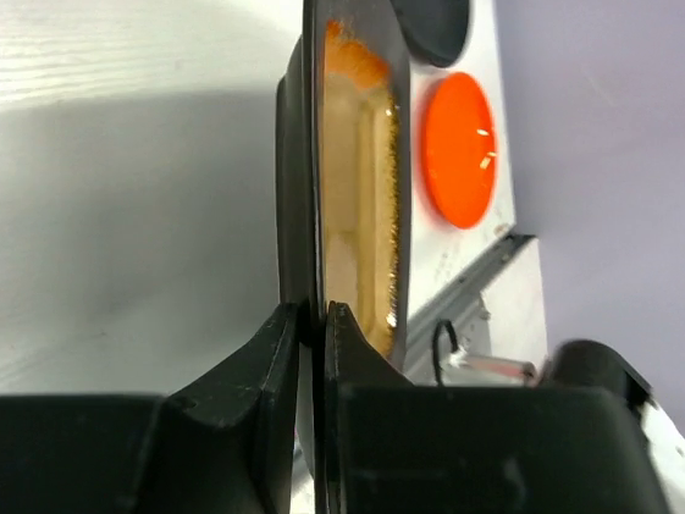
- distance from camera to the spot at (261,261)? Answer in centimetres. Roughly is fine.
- Around 28 centimetres.
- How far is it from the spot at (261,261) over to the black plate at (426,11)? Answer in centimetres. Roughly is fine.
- Around 27 centimetres.
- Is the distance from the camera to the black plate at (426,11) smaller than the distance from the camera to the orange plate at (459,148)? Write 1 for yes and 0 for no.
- 1
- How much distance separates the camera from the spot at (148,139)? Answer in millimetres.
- Around 224 millimetres.
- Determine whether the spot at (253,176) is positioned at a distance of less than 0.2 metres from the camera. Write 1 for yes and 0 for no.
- 0
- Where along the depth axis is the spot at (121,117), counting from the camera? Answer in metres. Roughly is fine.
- Around 0.21 metres.
